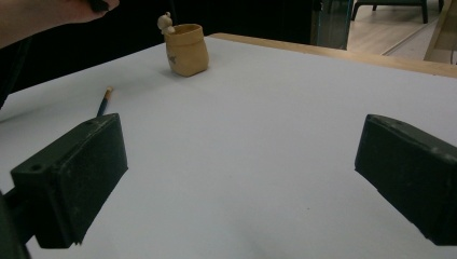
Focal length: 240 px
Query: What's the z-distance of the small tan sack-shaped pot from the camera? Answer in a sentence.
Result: The camera is separated from the small tan sack-shaped pot by 0.397 m.
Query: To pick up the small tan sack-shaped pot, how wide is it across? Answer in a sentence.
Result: The physical width of the small tan sack-shaped pot comes out to 0.070 m.
